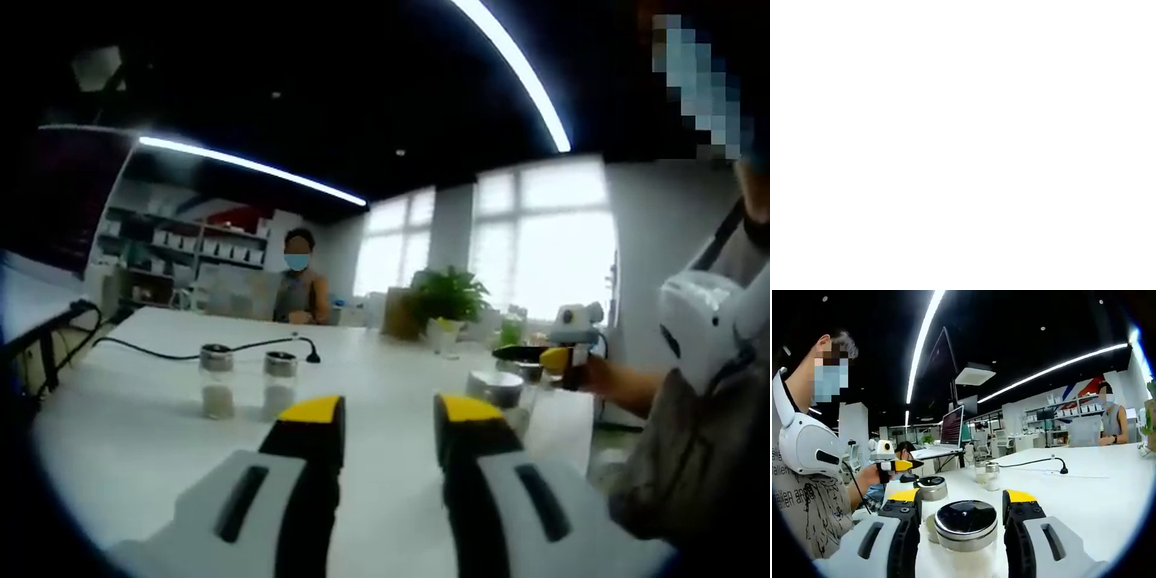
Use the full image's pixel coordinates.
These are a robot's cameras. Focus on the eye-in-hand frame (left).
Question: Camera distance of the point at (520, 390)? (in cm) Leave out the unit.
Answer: 19

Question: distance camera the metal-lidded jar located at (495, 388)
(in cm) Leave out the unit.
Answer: 19

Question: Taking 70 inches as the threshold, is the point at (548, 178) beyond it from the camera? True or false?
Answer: true

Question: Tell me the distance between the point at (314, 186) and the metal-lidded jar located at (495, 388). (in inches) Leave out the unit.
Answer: 161

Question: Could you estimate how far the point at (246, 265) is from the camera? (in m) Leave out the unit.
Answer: 4.40

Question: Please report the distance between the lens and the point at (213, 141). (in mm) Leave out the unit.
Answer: 2741

